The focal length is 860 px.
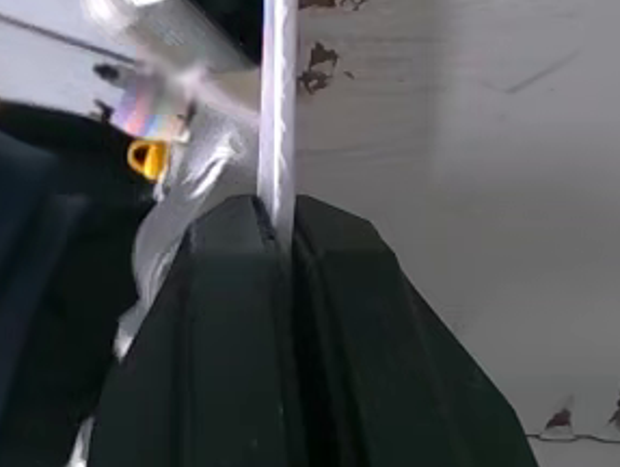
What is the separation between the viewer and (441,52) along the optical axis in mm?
117

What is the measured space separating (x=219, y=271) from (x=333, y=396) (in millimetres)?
16

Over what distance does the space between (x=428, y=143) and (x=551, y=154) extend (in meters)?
0.017

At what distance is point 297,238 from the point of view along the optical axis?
85mm

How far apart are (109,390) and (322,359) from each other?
0.018 meters

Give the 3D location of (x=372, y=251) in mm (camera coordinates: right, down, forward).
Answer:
(6, 2, 82)

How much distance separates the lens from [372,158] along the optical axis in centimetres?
11.9

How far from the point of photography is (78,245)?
859 millimetres

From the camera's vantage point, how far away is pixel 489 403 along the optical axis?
72mm

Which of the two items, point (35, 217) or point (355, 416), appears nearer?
point (355, 416)

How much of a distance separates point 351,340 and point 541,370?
0.065m

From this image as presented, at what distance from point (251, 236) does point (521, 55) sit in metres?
0.054

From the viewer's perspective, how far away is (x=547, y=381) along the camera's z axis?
13.0 cm

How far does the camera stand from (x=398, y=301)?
3.01 inches

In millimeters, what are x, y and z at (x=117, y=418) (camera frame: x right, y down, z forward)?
(-15, 14, 67)

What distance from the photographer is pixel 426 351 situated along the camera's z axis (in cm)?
7.3

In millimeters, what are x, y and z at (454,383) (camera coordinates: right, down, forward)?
(11, 12, 73)

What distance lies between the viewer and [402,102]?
118 mm
